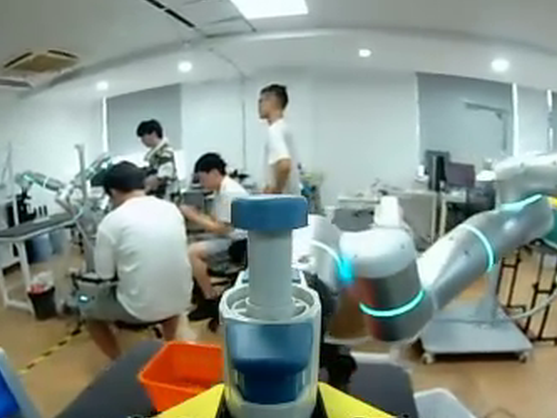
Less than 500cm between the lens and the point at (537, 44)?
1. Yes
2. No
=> 1
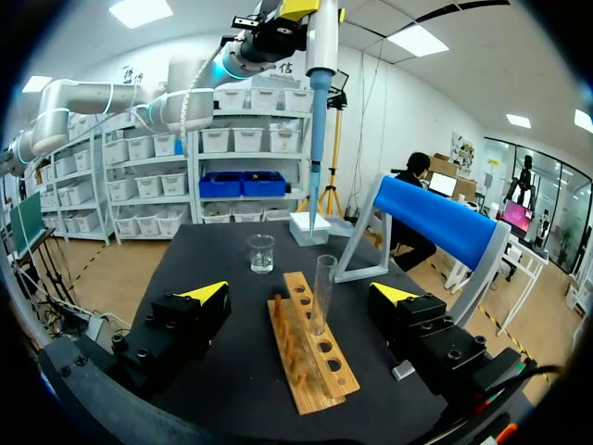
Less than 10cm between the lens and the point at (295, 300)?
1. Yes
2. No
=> 2
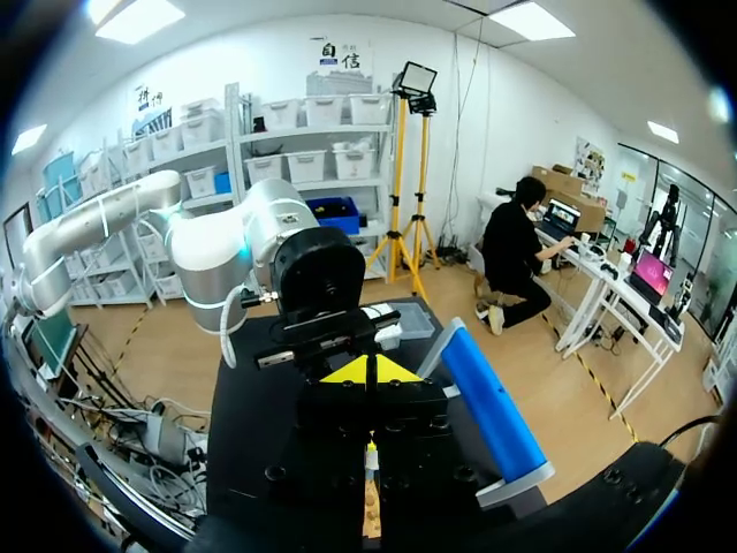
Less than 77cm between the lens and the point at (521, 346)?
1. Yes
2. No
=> 2
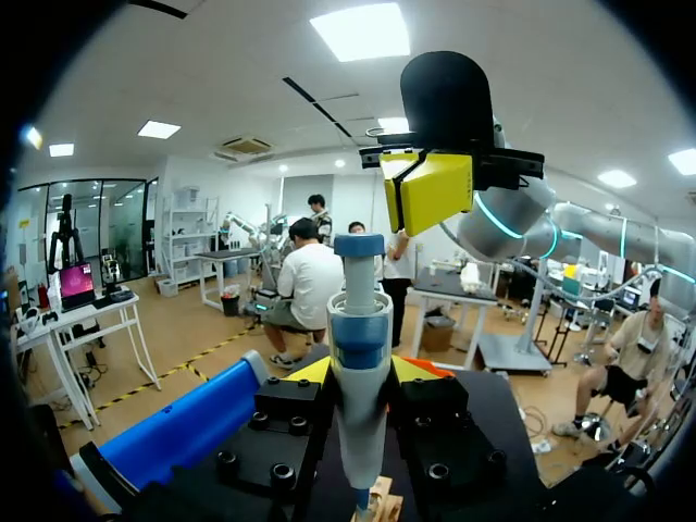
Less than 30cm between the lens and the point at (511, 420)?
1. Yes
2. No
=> 2
